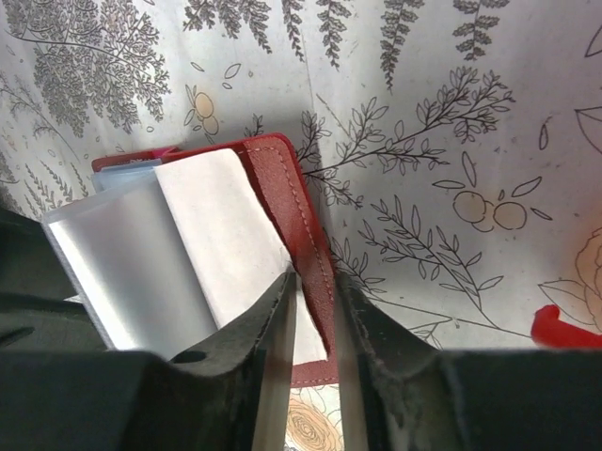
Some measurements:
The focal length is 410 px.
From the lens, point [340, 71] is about 11.8 cm away.
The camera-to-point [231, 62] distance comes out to 14.2 cm.
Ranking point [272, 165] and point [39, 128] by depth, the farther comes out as point [39, 128].
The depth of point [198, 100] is 15.9 cm.
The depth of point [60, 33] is 19.9 cm.
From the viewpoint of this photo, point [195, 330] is 16.2 cm away.
